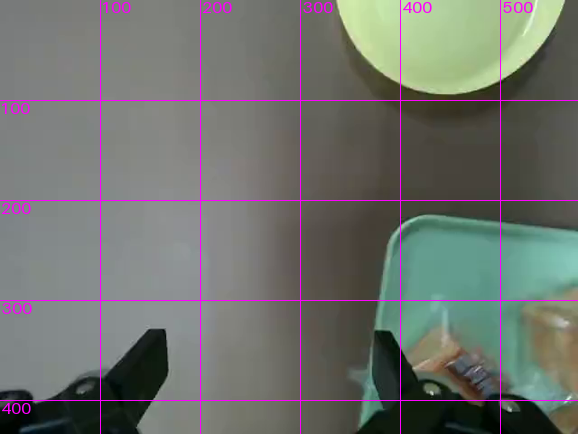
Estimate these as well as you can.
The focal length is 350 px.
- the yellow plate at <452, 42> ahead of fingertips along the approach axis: 16.7 cm.
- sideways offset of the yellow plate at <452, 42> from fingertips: Right: 14.4 cm.
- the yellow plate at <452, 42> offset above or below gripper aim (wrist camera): Up: 18.5 cm.
